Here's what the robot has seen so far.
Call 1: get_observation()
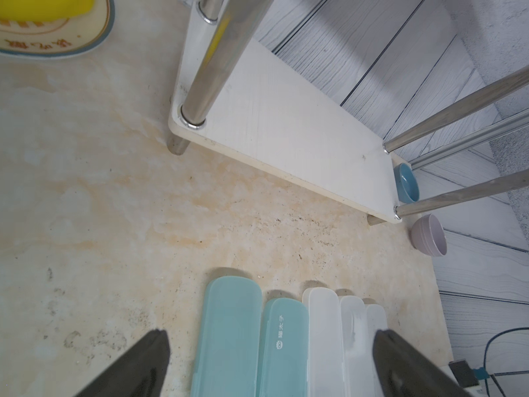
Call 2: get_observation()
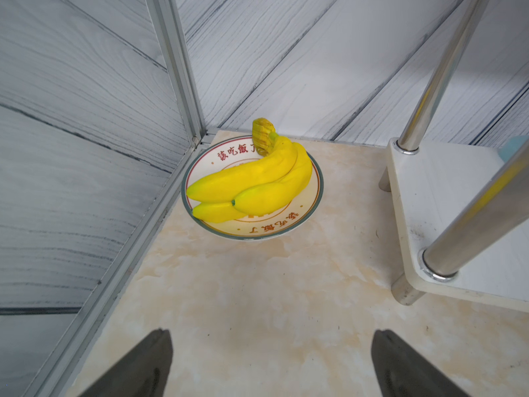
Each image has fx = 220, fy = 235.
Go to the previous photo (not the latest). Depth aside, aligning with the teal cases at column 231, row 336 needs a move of 3.8 cm left and 14.9 cm down.
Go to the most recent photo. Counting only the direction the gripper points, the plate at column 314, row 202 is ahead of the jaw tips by 19.6 cm.
